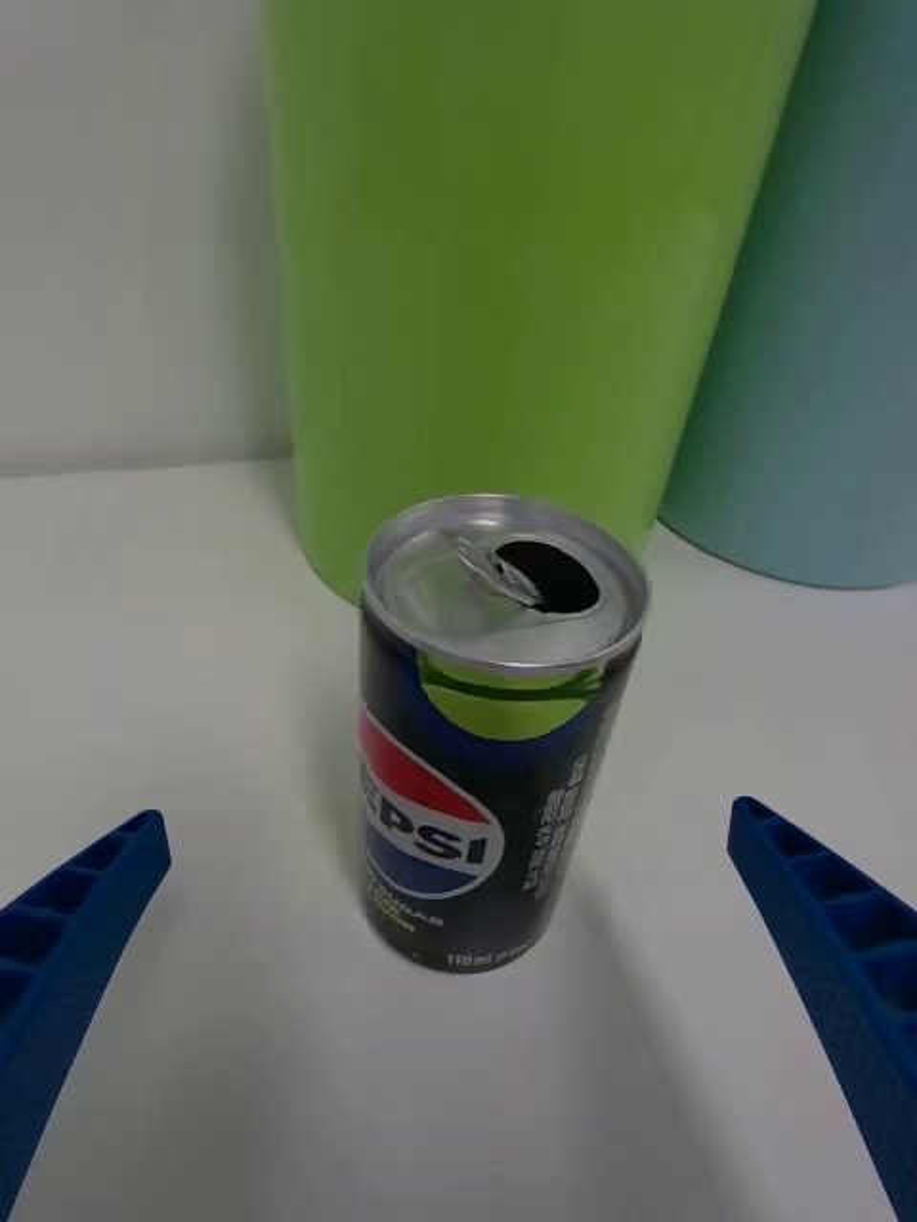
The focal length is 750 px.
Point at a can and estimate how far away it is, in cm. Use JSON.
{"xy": [495, 673], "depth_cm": 11.8}
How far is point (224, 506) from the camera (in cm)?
33.8
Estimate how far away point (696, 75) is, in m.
0.172
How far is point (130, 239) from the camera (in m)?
0.299
